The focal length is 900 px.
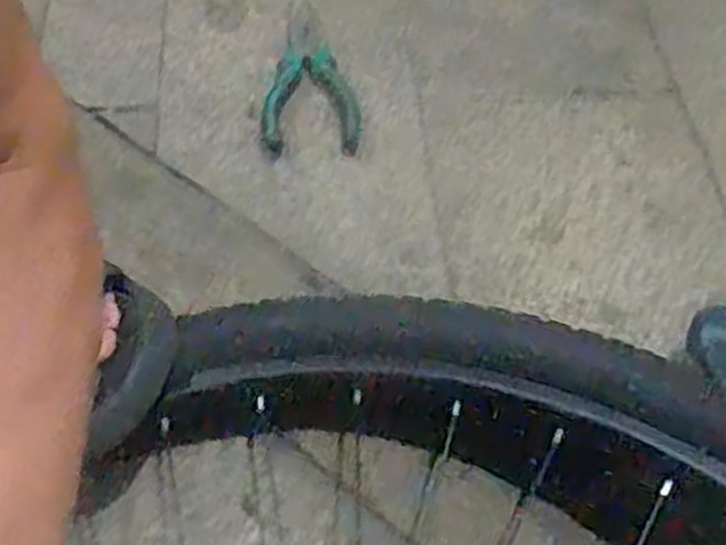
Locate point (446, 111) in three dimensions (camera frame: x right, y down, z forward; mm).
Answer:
(62, -124, 685)

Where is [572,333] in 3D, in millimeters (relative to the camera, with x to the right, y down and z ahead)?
(113, 32, 514)

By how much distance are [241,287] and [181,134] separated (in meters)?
0.13

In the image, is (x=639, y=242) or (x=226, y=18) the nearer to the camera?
(x=639, y=242)

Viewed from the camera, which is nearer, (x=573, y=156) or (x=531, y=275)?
(x=531, y=275)

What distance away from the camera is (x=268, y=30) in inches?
27.52

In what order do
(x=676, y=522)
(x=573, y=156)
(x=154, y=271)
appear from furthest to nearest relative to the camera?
(x=573, y=156) > (x=154, y=271) > (x=676, y=522)

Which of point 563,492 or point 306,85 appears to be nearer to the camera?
point 563,492

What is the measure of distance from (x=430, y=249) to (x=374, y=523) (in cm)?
18.2

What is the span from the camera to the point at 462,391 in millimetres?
507

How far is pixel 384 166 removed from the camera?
2.090 feet

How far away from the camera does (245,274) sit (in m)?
0.59

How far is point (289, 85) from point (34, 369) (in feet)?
1.35

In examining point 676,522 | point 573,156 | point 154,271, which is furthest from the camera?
point 573,156

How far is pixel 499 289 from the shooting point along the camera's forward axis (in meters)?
0.59

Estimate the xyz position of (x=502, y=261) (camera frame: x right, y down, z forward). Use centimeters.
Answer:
(8.9, -0.9, 59.8)

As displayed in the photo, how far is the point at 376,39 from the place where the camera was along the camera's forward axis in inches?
27.06

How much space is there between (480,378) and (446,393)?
0.80 inches

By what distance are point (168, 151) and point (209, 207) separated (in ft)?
0.19

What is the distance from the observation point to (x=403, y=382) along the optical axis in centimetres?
51.3

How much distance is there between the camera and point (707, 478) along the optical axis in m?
0.47

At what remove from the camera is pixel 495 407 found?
50.5 centimetres
